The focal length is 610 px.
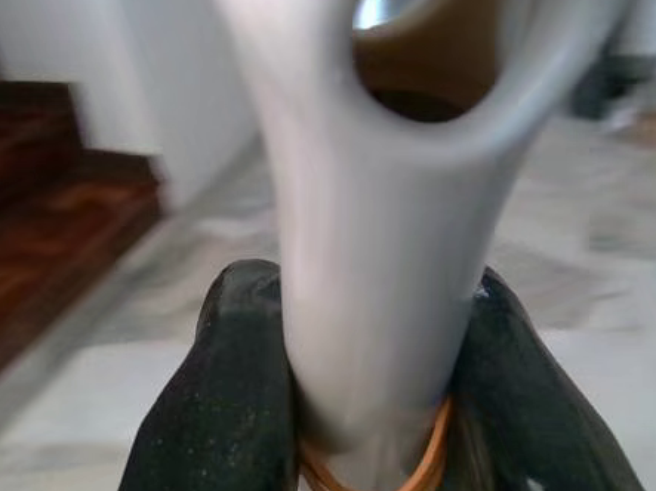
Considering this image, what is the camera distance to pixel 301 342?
6.5 cm

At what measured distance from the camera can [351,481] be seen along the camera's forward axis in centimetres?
7.6

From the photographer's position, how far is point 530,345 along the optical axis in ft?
0.224

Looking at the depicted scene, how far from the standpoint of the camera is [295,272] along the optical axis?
0.061 metres

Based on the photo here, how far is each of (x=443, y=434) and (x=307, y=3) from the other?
0.050 meters

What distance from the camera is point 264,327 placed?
0.220 ft

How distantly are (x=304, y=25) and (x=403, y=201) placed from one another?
0.75 inches

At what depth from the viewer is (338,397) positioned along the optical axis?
6.7 centimetres

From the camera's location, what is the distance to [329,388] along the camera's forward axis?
2.62 inches

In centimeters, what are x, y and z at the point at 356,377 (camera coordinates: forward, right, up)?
(6.4, 0.3, -1.4)

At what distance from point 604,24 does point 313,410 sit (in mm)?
53

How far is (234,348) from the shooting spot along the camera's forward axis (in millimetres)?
64

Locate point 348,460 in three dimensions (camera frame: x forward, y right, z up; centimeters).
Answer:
(7.3, 0.3, -2.6)

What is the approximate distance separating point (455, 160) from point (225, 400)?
0.033 meters

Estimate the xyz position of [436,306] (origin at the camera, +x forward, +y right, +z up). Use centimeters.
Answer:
(6.0, 1.1, -0.6)

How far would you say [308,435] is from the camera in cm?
7.3
